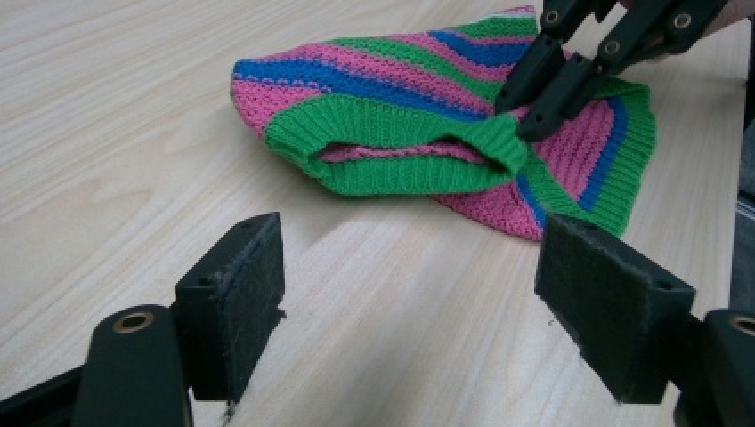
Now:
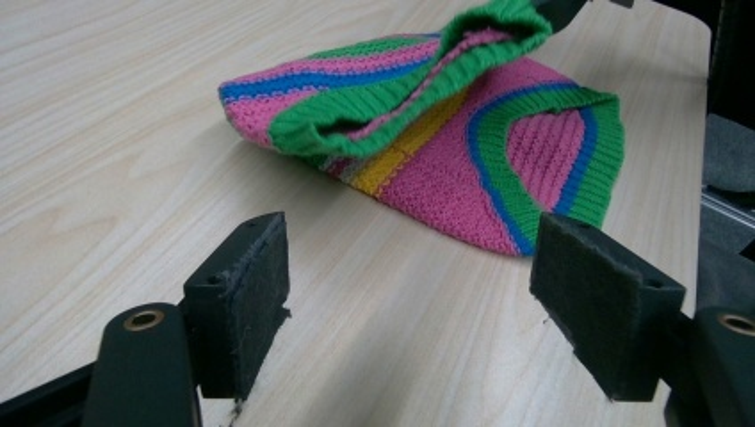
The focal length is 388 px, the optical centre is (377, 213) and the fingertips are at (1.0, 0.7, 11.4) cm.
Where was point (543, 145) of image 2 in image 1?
[571, 132]
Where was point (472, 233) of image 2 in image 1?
[499, 218]
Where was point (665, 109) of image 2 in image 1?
[700, 105]
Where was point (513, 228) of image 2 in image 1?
[540, 214]
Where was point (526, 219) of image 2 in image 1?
[553, 205]
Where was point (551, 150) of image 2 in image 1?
[578, 137]
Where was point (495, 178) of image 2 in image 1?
[522, 165]
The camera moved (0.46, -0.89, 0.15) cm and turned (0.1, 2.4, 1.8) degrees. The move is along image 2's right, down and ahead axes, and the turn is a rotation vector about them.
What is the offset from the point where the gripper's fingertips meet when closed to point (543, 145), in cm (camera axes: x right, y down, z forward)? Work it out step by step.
Match in image 1: (571, 132)
Lens distortion: small
With the camera's turn undone = (571, 132) rotated by (-0.1, -2.4, -1.8) degrees = (548, 129)
Parallax in y = 129 − 145 = -16 px
Pixels from centre = 129 − 213 = -84 px
Depth = (focal length × move down − pixels from centre × move ahead) ÷ parallax = (388 × (-0.89) − (-84) × 0.15) ÷ (-16) = (-345.32 − (-12.6)) ÷ (-16) = -332.72 ÷ (-16) = 20.8 cm
Right of the camera = (x − centre x) × depth ÷ focal length = (543 − 377) × 20.8 ÷ 388 = 8.9 cm
Down from the camera = (y − centre y) × depth ÷ focal length = (145 − 213) × 20.8 ÷ 388 = -3.6 cm
From the fingertips = (right, down, depth) − fingertips = (8.9, -3.6, 20.8) − (1.0, 0.7, 11.4) = (7.9, -4.3, 9.4) cm
Between the fingers? no
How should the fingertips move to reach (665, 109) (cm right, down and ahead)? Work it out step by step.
Match in image 1: (700, 105)
Lens distortion: small
With the camera's turn undone = (700, 105) rotated by (-0.1, -2.4, -1.8) degrees = (670, 100)
Parallax in y = 100 − 109 = -9 px, too small to triangulate
Estimated depth ≈ 26.8 cm
Right of the camera ≈ 20.1 cm
Down from the camera ≈ -7.3 cm
From the fingertips = (right, down, depth) − fingertips = (20.1, -7.3, 26.8) − (1.0, 0.7, 11.4) = (19.1, -8.0, 15.4) cm
Between the fingers? no
